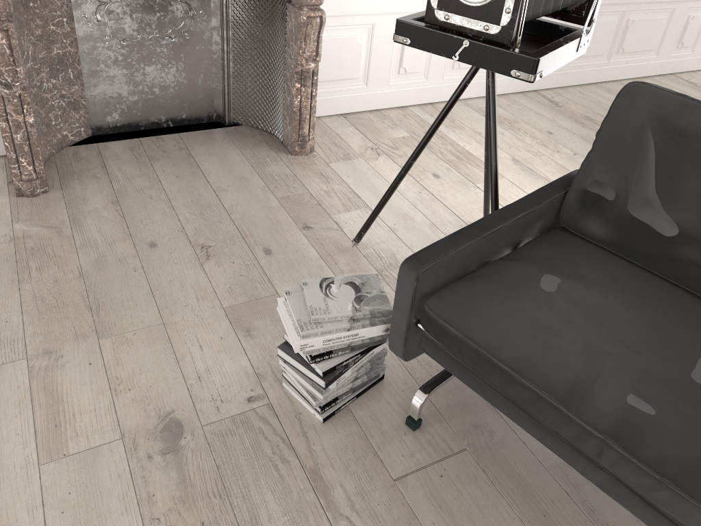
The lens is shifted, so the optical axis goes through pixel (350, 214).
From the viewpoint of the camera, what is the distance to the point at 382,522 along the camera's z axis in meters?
1.60

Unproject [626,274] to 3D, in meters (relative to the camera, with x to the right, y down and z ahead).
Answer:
(0.81, 0.18, 1.79)

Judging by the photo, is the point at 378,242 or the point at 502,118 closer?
the point at 378,242

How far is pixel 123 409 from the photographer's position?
5.98 ft

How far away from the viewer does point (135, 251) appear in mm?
2475

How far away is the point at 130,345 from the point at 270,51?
1830 millimetres

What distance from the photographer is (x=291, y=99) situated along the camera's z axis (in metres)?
3.18

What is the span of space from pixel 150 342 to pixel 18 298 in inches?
21.6

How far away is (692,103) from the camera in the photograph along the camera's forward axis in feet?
5.75

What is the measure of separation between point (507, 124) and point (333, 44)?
1.27 m

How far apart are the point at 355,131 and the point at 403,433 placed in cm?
216

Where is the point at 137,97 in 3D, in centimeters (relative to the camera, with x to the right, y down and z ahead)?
(-117, -64, 332)

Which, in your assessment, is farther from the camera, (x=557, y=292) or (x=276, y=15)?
(x=276, y=15)

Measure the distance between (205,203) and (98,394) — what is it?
1143 mm

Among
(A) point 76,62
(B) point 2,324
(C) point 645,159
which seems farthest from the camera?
(A) point 76,62

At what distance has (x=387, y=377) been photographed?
2027 millimetres

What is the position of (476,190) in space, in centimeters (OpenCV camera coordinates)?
(66, -13, 318)

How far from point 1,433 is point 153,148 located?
1.81 meters

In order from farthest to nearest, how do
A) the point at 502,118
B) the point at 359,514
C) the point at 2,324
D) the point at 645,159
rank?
the point at 502,118 > the point at 2,324 > the point at 645,159 > the point at 359,514

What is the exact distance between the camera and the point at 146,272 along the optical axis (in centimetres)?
237

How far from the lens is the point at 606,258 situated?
186 centimetres

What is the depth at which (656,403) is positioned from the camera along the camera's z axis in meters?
1.33

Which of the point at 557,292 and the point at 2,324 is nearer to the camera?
the point at 557,292
